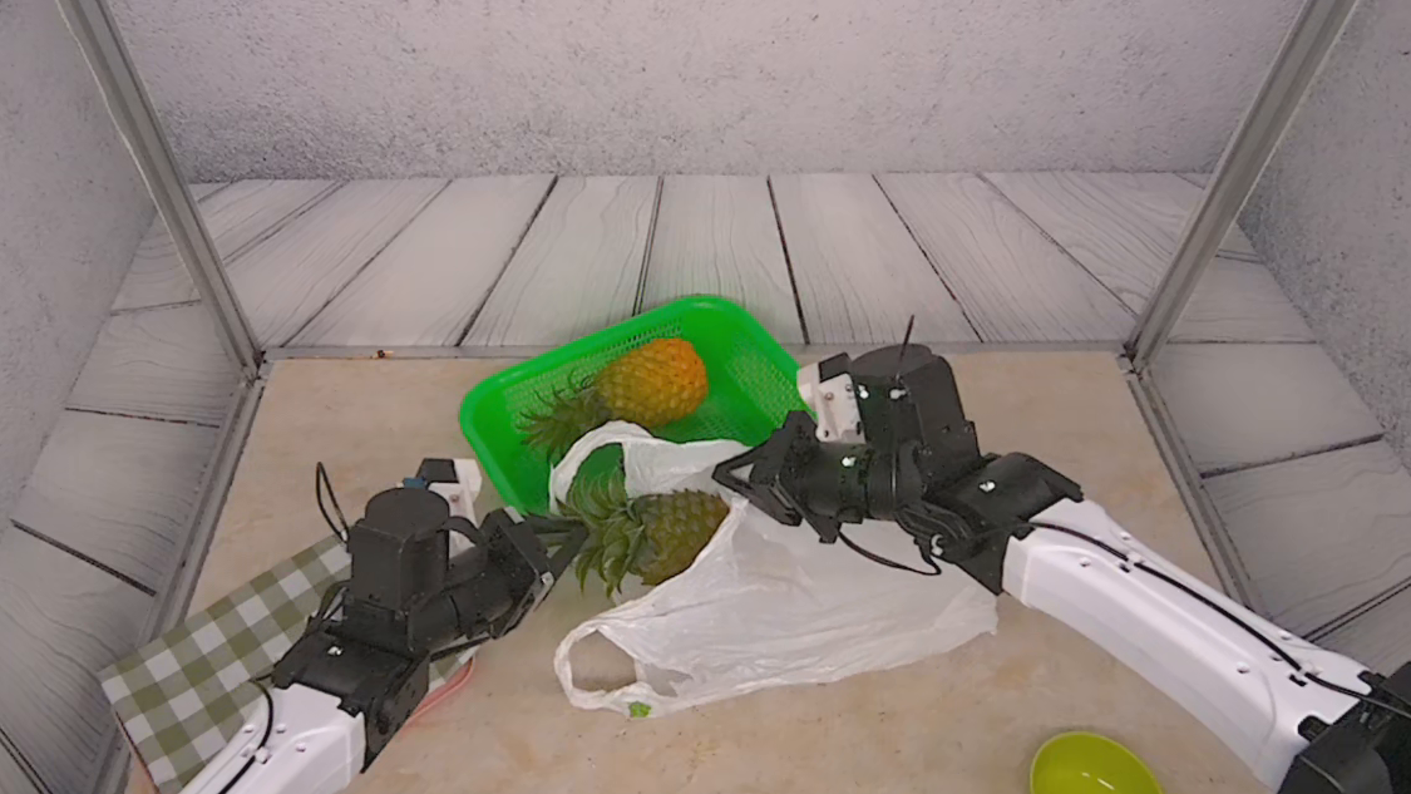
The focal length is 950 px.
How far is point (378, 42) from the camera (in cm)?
95.9
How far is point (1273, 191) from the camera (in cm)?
101.6
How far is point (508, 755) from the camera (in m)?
0.896
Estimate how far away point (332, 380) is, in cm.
122.6
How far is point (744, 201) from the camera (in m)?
1.110
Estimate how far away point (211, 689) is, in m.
0.937
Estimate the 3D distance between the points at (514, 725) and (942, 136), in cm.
77.0
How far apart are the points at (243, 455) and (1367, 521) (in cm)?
120.2
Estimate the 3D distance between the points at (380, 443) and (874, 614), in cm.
63.8
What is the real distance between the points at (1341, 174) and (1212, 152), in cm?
15.2
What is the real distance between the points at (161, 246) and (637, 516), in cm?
67.0
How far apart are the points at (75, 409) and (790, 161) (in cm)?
78.2
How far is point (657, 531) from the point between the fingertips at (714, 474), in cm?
7.4
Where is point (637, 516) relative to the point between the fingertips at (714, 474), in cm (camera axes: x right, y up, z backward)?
-6.5, -3.7, -1.9
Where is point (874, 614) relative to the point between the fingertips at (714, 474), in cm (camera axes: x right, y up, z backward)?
13.9, -12.0, -1.3
